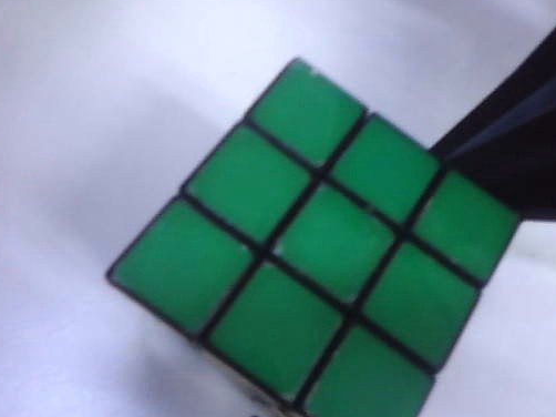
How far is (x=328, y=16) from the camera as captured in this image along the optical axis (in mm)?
174

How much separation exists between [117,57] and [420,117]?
97 millimetres

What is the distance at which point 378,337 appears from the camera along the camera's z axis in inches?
3.15

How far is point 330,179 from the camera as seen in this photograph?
88mm

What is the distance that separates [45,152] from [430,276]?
11.0 cm

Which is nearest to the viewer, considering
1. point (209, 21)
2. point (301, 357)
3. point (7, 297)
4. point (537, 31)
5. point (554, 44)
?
point (301, 357)

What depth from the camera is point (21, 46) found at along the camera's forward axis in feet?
0.50

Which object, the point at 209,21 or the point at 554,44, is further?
the point at 209,21

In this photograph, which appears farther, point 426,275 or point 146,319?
point 146,319

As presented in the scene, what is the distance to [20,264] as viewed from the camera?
13.3cm

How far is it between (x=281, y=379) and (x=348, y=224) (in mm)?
28

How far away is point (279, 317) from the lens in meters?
0.08

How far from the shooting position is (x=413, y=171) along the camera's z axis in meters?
0.09

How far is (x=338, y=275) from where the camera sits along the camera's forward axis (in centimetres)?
8.3

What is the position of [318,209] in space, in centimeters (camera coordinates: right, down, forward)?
(0.7, 0.0, 8.6)

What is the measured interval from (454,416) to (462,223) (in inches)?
2.97

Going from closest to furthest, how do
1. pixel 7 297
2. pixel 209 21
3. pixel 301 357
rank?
pixel 301 357
pixel 7 297
pixel 209 21

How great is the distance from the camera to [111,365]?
129 mm

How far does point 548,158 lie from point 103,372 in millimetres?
113

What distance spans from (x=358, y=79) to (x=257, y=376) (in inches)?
4.67

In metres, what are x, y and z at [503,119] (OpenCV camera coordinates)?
(0.046, -0.018, 0.100)

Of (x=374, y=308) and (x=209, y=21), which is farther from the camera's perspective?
(x=209, y=21)

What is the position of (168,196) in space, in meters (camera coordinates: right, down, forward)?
(-0.031, -0.003, 0.145)
